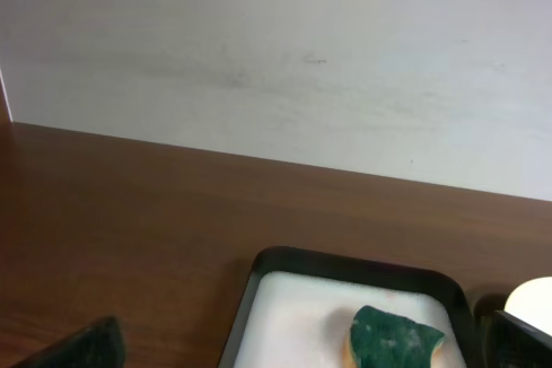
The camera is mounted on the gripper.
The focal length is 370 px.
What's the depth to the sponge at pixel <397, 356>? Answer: 26cm
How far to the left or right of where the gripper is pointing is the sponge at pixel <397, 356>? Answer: 7cm right
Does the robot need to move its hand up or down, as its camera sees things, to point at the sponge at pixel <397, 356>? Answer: Down
